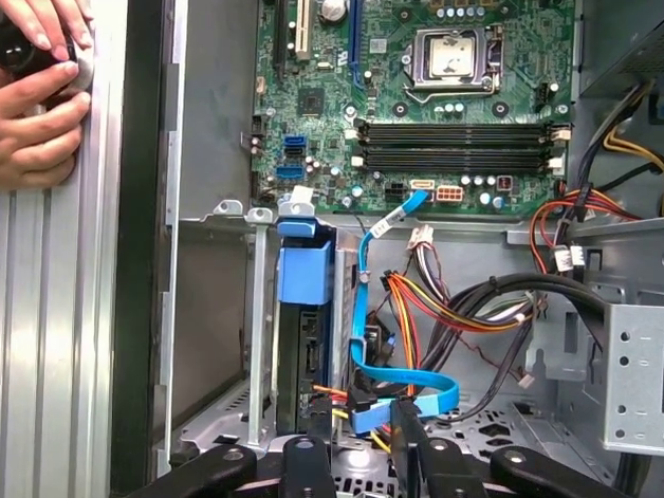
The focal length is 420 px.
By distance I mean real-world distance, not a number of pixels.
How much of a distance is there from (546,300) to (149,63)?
27.1 centimetres

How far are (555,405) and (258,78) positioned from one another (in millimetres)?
357

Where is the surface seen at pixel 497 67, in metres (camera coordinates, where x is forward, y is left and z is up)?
(0.323, -0.128, 0.140)

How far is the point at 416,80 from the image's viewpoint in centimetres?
33.0

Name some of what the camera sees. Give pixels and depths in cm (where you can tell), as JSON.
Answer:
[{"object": "blue data cable", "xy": [443, 397]}, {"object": "disk", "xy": [308, 346], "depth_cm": 20.5}, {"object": "drive cage", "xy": [221, 314], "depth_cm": 31.5}]

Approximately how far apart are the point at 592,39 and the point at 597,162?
8.9cm

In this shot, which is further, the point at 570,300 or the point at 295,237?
the point at 570,300

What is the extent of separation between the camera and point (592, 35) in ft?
1.008

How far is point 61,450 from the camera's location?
0.405 metres

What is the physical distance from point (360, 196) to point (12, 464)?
43.7cm

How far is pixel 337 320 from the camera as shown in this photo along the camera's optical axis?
0.686ft

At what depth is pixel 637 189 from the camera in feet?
1.040

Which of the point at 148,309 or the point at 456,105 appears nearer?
the point at 148,309

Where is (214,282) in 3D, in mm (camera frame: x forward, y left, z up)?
(301, 85, -24)

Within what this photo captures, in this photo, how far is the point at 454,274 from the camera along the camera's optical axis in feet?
1.106

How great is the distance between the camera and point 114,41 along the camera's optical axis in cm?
39.8

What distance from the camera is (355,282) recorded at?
28.1 centimetres
